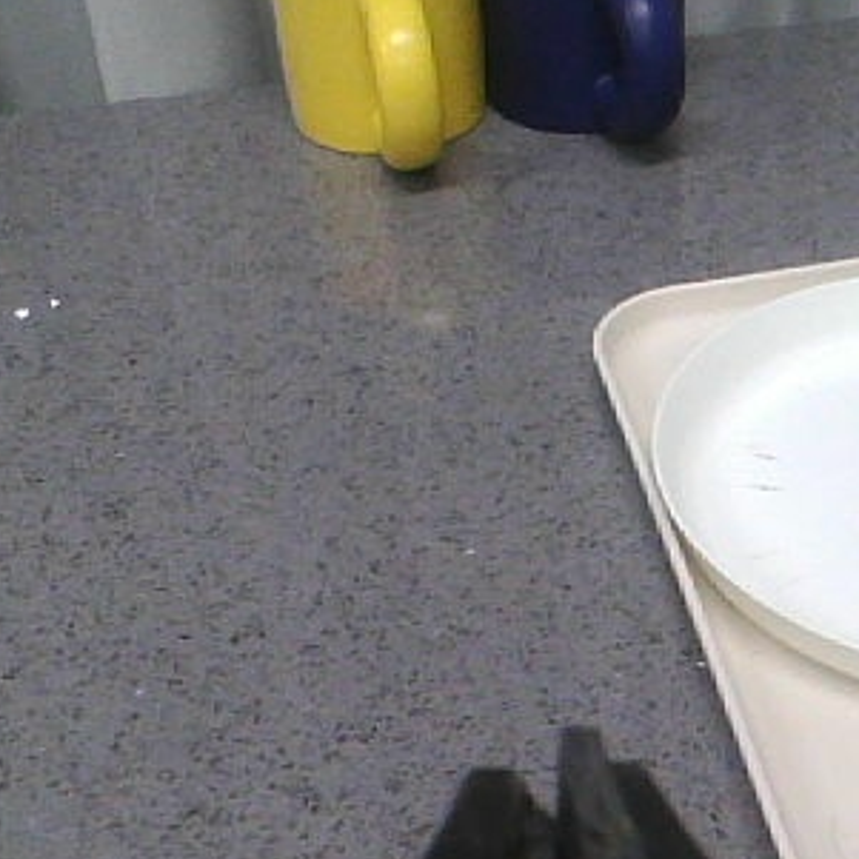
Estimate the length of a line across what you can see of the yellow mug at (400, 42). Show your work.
True size ≈ 8.3 cm
Opposite edges: (280, 48), (479, 39)
Size in pixels = √((479 - 280)² + (48 - 39)²) = 199 px
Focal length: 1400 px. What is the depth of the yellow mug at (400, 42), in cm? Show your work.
Distance = focal length · true size / size in pixels = 1400 · 8.3 / 199 = 58.4 cm
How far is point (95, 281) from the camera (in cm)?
52.8
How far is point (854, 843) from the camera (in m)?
0.318
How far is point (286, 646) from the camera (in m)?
0.375
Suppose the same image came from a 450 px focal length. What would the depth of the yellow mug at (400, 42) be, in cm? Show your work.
Distance = focal length · true size / size in pixels = 450 · 8.3 / 199 = 18.8 cm
